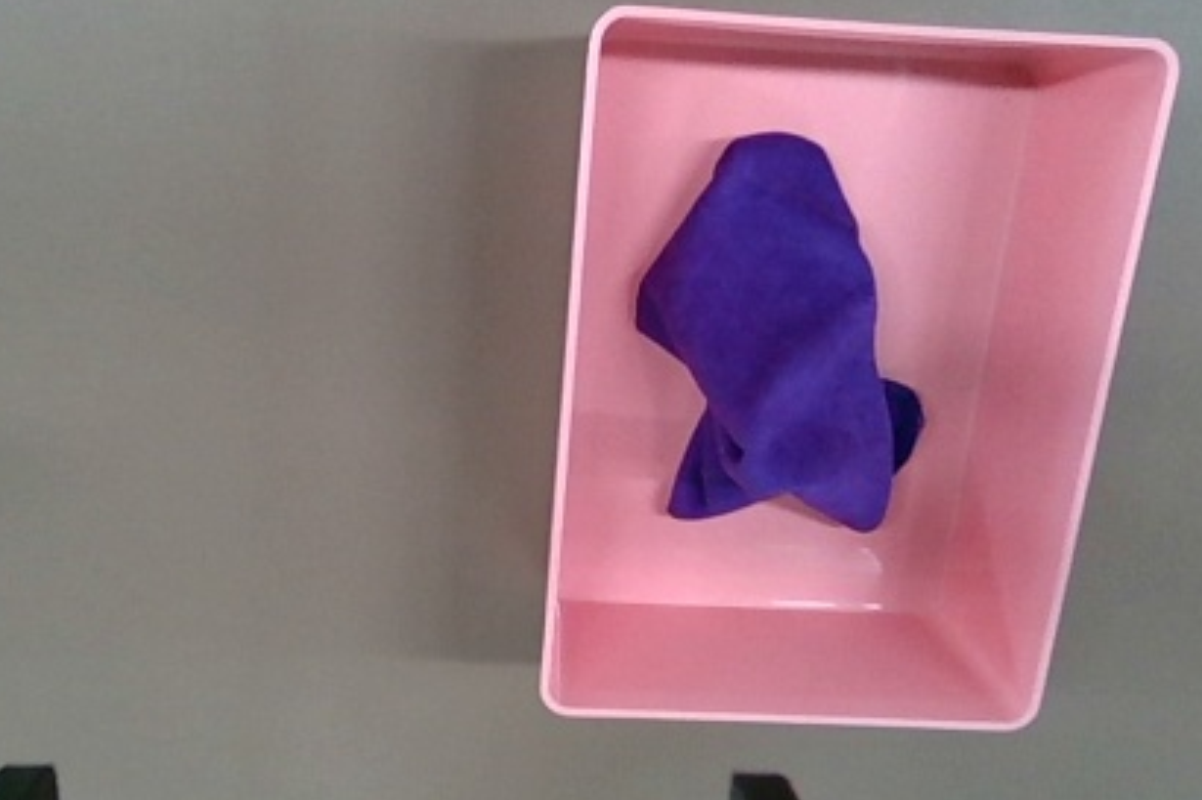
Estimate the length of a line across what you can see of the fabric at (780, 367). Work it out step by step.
True size ≈ 17.5 cm
Opposite edges: (741, 140), (803, 501)
Size in the image = √((803 − 741)² + (501 − 140)²) = 366 px
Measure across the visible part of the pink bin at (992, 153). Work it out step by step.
True size ≈ 24.8 cm
Opposite edges: (568, 355), (1103, 395)
Size in the image = √((1103 − 568)² + (395 − 355)²) = 536 px
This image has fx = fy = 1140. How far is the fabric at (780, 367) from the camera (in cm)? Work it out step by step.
Depth = focal length × true size / size in the image = 1140 × 17.5 / 366 = 54.5 cm
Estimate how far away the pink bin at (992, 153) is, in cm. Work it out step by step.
Depth = focal length × true size / size in the image = 1140 × 24.8 / 536 = 52.7 cm
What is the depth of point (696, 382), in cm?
59.3
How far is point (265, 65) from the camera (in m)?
0.542
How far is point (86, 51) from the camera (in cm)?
53.9
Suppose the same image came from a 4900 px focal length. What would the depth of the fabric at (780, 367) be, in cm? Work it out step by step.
Depth = focal length × true size / size in the image = 4900 × 17.5 / 366 = 234.3 cm
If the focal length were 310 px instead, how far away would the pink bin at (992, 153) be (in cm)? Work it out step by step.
Depth = focal length × true size / size in the image = 310 × 24.8 / 536 = 14.3 cm
